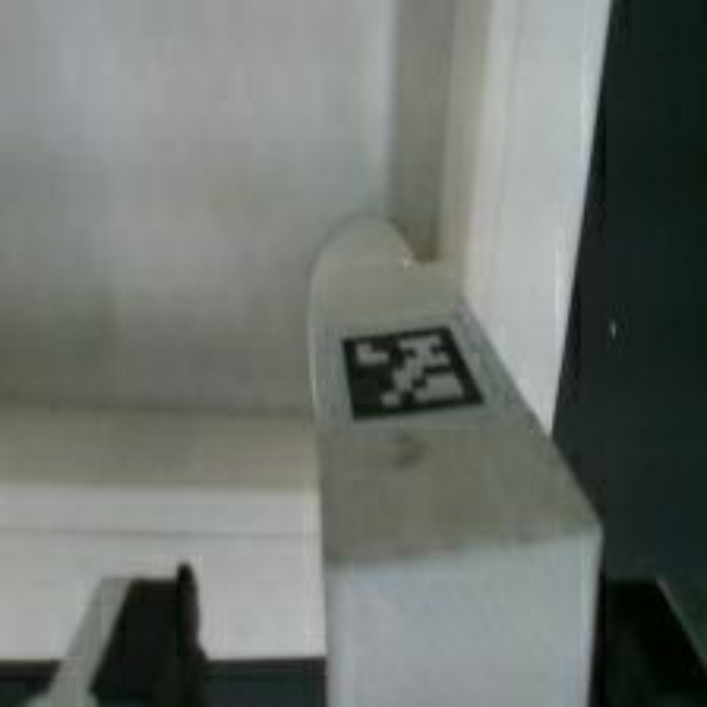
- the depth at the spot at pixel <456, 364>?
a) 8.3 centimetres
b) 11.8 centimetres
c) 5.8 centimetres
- a
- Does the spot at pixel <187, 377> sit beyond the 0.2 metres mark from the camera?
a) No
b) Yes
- a
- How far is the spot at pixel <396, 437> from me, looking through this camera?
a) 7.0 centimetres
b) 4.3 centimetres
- a
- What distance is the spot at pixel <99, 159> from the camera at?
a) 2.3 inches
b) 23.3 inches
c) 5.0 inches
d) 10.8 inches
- c
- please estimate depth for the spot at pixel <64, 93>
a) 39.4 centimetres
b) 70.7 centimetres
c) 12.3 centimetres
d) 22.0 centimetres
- c
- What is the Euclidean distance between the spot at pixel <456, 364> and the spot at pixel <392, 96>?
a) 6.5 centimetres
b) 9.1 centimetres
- a
